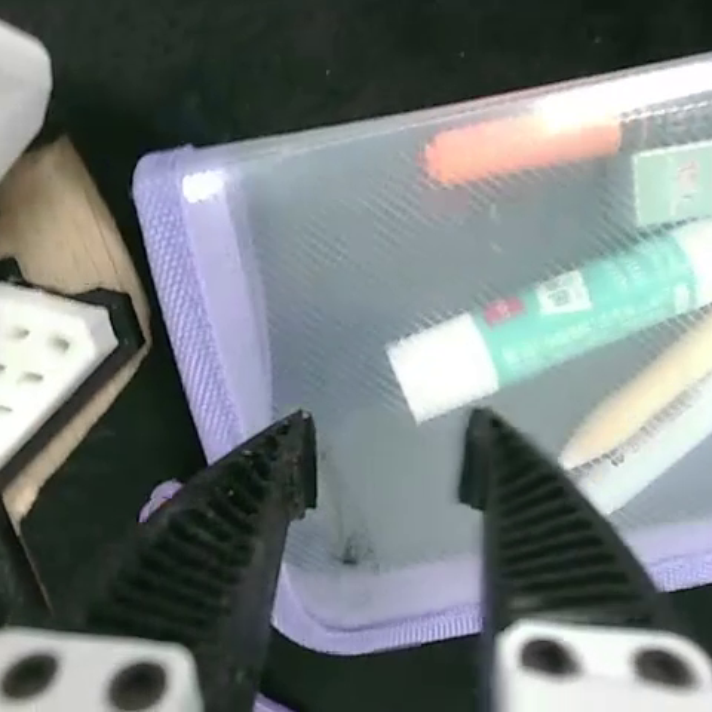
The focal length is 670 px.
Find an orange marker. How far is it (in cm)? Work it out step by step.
Location: (522, 149)
Opposite edges: (424, 162), (620, 123)
Size in pixels = √((620 - 424)² + (162 - 123)²) = 200 px
Real size ≈ 4.6 cm
Depth = focal length · real size / size in pixels = 670 · 4.6 / 200 = 15.4 cm
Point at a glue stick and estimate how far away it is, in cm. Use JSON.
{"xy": [565, 312], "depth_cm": 16.8}
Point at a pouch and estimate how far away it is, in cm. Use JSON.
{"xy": [331, 252], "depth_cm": 16.4}
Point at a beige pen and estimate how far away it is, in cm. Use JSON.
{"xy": [700, 365], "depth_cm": 17.4}
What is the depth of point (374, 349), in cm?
17.2
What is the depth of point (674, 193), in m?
0.163
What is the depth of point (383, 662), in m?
0.194
